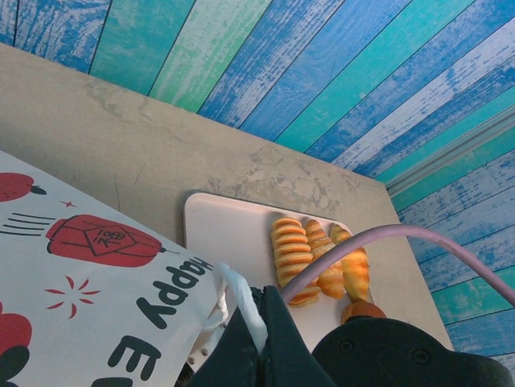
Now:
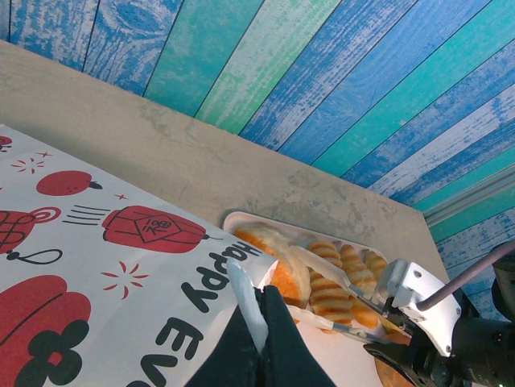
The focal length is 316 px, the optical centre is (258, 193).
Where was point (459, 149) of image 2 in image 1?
[417, 120]
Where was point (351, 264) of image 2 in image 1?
[316, 239]
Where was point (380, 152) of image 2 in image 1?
[342, 126]
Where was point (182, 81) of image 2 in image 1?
[131, 56]
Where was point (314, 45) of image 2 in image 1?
[270, 15]
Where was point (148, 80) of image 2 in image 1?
[93, 55]
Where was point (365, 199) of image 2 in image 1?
[329, 173]
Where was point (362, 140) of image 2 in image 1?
[324, 114]
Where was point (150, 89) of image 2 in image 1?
[96, 66]
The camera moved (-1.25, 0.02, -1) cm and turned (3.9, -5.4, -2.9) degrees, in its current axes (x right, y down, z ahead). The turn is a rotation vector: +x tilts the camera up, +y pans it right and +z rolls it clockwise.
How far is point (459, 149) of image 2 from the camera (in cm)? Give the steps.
In image 1: (417, 120)
Lens distortion: small
Without the rotation = (417, 120) rotated by (-3.9, 5.4, 2.9) degrees = (457, 148)
Disparity in x = 457 - 459 = -2 px, too small to triangulate
Depth by eye ≈ 71.7 cm
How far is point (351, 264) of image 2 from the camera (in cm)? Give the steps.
In image 1: (316, 239)
Lens distortion: small
Without the rotation = (316, 239) rotated by (-3.9, 5.4, 2.9) degrees = (345, 266)
Disparity in x = 345 - 351 = -6 px, too small to triangulate
Depth by eye ≈ 54.0 cm
